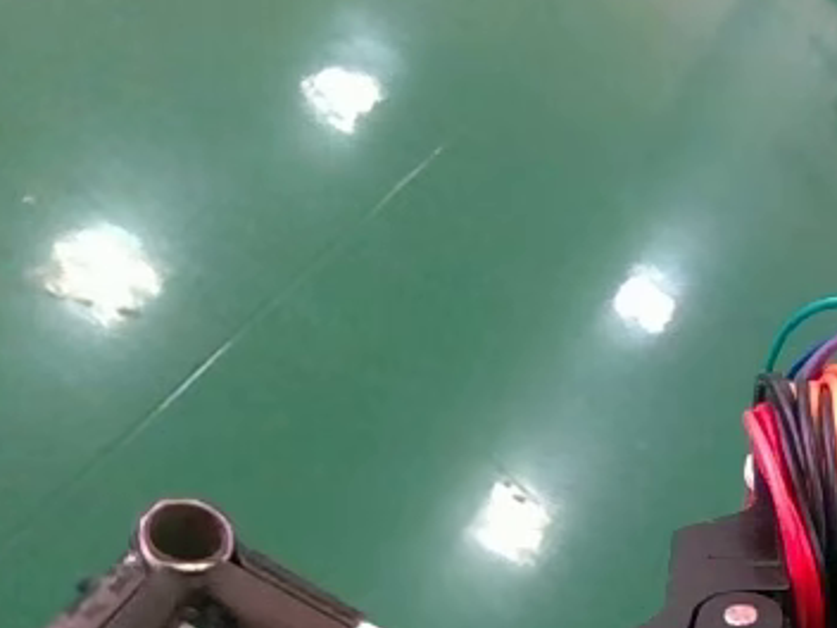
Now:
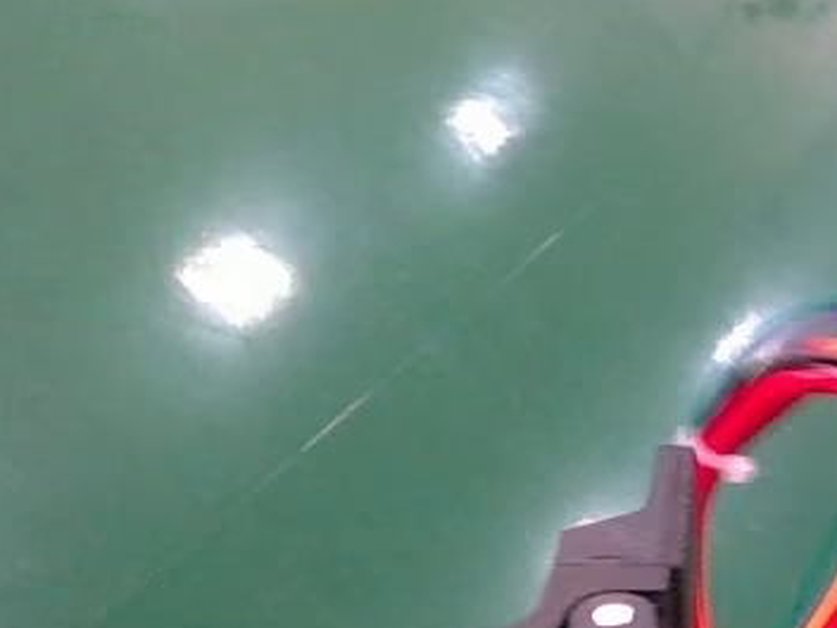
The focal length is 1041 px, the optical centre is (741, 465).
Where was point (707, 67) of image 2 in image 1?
out of view
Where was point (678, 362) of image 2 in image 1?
[559, 295]
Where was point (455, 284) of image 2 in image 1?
[312, 232]
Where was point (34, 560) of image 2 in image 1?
out of view
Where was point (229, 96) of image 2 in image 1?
[44, 56]
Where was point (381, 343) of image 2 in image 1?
[239, 297]
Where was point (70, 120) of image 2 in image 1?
out of view
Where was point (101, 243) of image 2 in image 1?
out of view
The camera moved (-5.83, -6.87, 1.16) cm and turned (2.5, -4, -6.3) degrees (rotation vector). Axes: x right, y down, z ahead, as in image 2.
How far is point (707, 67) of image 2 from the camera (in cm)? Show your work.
In image 1: out of view, so can't triangulate
Depth by eye ≈ 258.2 cm
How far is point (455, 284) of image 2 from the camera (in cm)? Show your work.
In image 1: (312, 232)
Lens distortion: small
With the camera's turn undone = (312, 232) rotated by (-2.5, 4, 6.3) degrees = (423, 244)
Shift in y = 244 - 284 = -40 px
Pixels from centre = 244 - 465 = -221 px
Depth = (focal length · move down - pixels from centre · move ahead) / shift = (1041 · (-6.87) - (-221) · 1.16) / (-40) = (-7151.67 - (-256.36)) / (-40) = -6895.31 / (-40) = 172.4 cm
